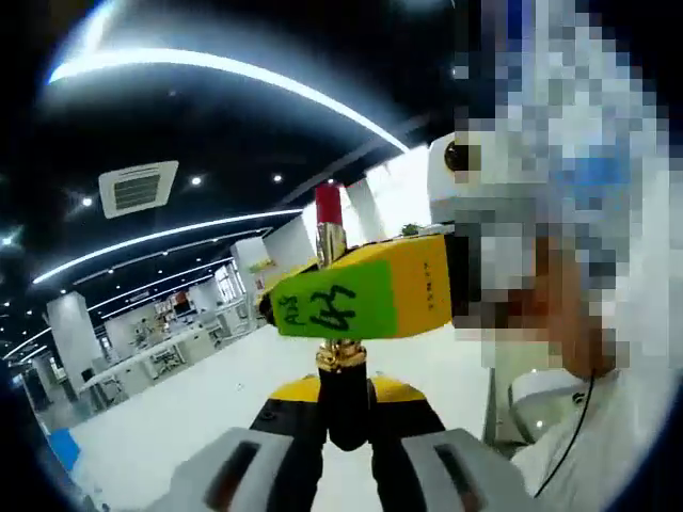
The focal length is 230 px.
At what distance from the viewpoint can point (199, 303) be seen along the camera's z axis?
6.017 m

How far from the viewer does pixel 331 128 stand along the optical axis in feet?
10.395

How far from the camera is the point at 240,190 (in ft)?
12.638

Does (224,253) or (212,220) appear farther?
(224,253)

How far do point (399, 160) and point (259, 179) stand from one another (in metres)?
3.136

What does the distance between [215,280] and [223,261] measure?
0.691m

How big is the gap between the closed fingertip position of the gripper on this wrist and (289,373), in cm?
49.4

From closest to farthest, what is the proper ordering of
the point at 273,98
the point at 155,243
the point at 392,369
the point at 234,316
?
the point at 392,369, the point at 273,98, the point at 155,243, the point at 234,316

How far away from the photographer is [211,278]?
612.9 cm

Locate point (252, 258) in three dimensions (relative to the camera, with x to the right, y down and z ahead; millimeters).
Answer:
(-2253, -244, 5056)

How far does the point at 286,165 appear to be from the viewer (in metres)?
3.804

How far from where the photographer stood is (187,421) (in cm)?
36.2

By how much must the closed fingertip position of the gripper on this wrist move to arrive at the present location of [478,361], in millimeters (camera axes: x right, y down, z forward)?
(224, 104, 183)

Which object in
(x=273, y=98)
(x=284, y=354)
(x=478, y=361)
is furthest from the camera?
(x=273, y=98)

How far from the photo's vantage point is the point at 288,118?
2.530 m

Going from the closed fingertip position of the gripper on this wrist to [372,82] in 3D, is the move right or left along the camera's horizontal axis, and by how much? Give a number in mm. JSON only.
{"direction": "right", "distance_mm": 356}

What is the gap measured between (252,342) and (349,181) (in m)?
5.436

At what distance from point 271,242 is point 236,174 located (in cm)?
401.7

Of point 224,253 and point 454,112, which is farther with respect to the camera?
point 224,253

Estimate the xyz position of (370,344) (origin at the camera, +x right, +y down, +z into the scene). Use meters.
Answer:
(0.063, 0.195, 0.559)

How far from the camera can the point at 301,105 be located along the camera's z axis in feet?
7.674

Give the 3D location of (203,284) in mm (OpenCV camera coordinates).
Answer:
(-4581, 492, 6144)

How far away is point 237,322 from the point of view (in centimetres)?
539.7

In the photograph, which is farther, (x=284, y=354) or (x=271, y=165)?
(x=271, y=165)

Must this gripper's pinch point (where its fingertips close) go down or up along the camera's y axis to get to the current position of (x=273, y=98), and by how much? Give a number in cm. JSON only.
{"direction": "up", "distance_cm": 207.4}

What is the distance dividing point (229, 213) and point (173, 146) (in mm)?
2859

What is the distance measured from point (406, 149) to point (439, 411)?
5056mm
